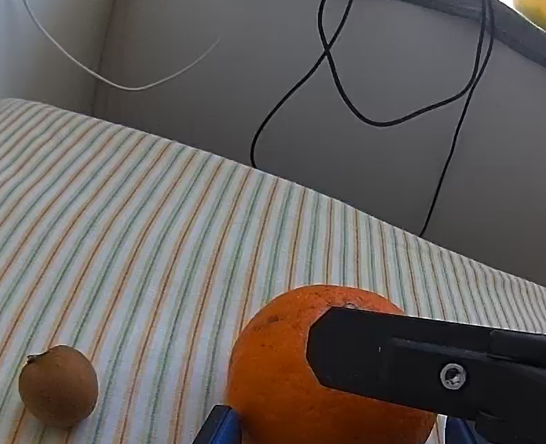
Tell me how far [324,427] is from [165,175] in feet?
0.593

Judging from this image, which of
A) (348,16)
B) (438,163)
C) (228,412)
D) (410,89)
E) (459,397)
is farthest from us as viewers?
(438,163)

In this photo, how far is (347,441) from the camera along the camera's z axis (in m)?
0.099

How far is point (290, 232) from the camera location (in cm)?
23.5

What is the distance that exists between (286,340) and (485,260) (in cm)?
48.1

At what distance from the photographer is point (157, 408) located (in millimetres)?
134

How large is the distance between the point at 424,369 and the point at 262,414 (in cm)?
5.6

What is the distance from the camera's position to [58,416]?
0.110 meters

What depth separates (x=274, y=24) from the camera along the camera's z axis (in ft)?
1.266

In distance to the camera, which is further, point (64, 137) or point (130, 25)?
point (130, 25)

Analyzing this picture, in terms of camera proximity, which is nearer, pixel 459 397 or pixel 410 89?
pixel 459 397

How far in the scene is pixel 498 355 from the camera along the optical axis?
5.9 centimetres

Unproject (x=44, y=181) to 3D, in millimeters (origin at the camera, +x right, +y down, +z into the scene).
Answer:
(-124, -27, 206)

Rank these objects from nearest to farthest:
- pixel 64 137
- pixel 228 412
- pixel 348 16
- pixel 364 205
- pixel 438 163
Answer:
pixel 228 412 < pixel 64 137 < pixel 348 16 < pixel 438 163 < pixel 364 205

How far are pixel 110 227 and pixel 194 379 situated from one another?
0.290 feet

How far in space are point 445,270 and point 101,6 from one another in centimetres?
40.8

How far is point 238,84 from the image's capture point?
1.389ft

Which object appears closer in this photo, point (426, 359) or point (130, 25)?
point (426, 359)

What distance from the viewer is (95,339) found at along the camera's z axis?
5.80 inches

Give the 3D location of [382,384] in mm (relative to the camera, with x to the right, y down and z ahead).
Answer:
(21, 31, 75)

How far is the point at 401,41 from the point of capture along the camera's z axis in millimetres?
374

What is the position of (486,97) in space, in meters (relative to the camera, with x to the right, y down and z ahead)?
(0.217, -0.142, 0.395)
